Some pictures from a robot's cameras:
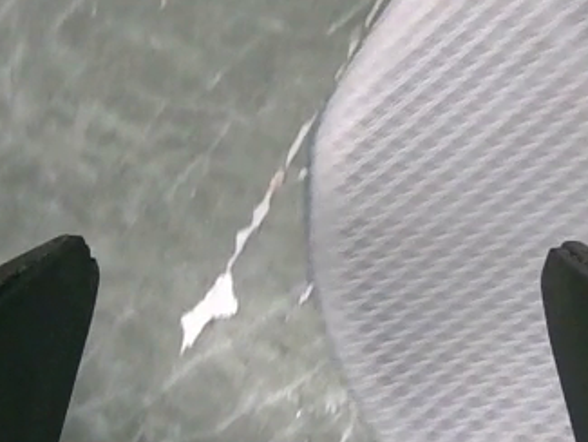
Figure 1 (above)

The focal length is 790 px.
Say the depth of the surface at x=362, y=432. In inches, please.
~12.3 inches.
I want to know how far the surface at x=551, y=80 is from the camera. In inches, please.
~6.2 inches.
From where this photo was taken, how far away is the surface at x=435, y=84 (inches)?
~6.5 inches.
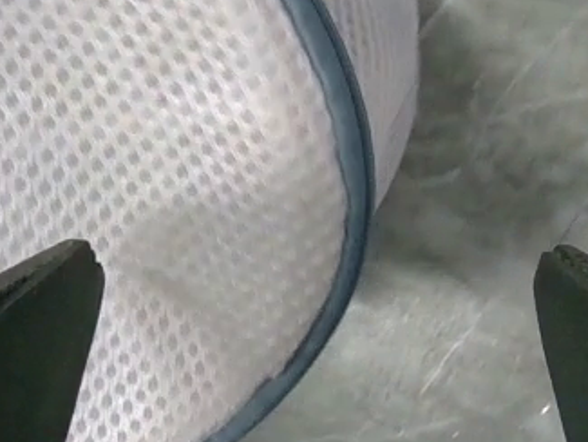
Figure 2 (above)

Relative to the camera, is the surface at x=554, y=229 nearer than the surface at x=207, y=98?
Nope.
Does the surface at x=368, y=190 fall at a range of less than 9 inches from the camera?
Yep.
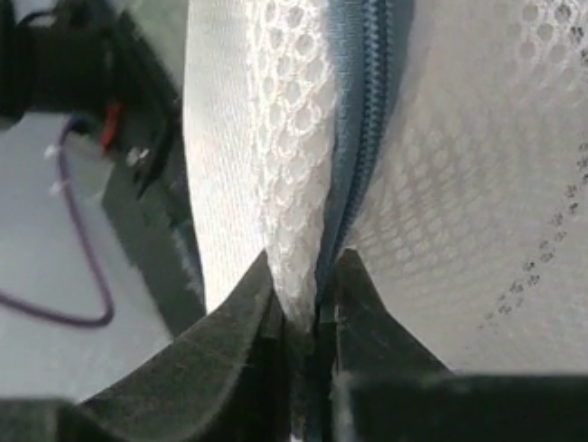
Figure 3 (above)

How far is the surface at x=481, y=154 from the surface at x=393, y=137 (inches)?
~0.7 inches.
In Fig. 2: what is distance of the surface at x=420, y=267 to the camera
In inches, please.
~10.2 inches.
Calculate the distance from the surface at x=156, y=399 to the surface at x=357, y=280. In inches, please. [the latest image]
~1.8 inches.
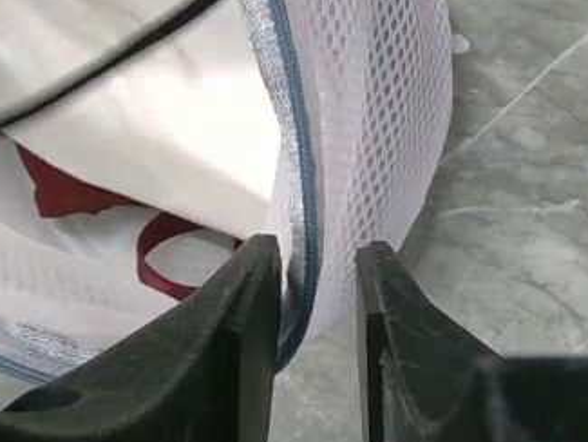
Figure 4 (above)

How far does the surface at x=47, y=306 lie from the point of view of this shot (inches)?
~8.0 inches.
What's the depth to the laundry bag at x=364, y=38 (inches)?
~6.4 inches.
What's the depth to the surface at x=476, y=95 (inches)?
~10.2 inches.
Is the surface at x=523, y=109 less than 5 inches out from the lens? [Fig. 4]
Nope.
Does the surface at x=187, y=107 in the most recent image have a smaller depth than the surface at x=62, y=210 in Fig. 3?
Yep.
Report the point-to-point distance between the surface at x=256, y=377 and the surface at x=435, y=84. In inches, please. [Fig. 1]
~7.7 inches.
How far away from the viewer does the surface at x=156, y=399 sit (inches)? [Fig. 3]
~3.1 inches.
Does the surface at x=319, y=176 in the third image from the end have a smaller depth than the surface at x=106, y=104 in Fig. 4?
Yep.
